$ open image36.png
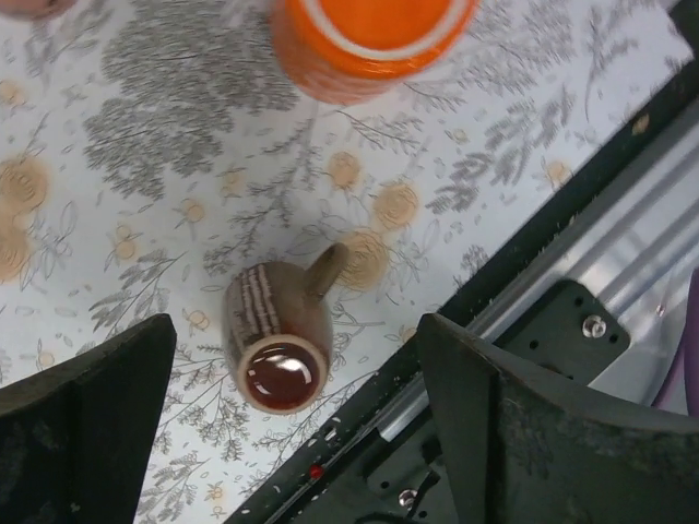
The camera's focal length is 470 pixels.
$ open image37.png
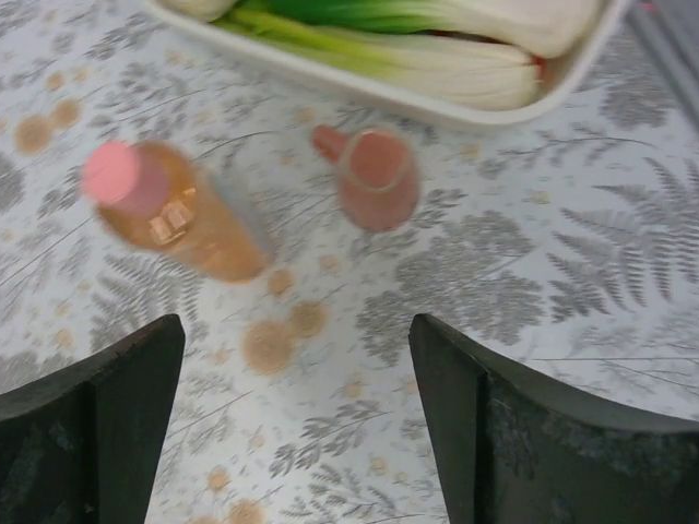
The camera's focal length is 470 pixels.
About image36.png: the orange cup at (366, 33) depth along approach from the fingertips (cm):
11
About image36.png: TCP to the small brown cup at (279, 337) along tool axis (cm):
3
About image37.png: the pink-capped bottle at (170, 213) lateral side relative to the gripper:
left
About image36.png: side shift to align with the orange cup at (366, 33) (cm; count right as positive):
3
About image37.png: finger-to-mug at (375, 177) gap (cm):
18
